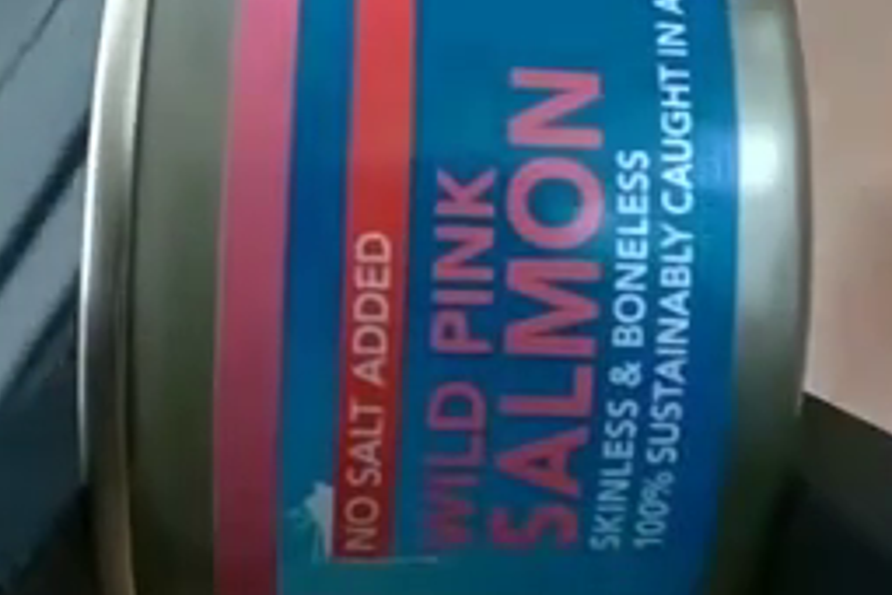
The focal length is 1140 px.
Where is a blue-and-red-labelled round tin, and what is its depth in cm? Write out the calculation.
Pixel: (446, 232)
Edges: (89, 238), (806, 238)
Size in the image = 806 - 89 = 717 px
Actual size ≈ 4.6 cm
Depth = focal length * actual size / size in the image = 1140 * 4.6 / 717 = 7.3 cm
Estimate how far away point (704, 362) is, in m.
0.071
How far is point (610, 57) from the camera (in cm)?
7.4
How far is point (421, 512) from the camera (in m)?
0.073
